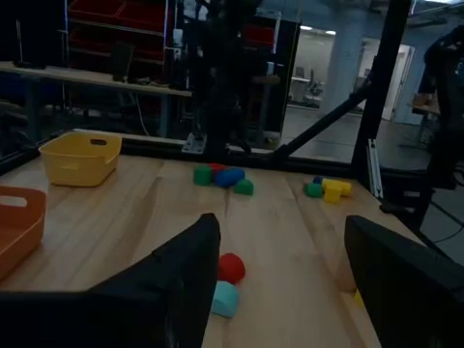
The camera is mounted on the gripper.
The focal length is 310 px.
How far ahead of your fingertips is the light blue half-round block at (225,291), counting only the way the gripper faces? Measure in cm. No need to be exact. 17
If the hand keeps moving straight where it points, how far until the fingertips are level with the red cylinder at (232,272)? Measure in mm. 206
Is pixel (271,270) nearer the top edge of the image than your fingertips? no
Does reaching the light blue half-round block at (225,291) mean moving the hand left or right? left
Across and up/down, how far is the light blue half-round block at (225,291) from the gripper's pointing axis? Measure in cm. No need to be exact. 5 to the left and 17 down
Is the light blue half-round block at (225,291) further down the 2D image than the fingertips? yes
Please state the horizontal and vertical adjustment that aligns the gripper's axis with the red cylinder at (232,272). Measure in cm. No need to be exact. 4 to the left and 17 down
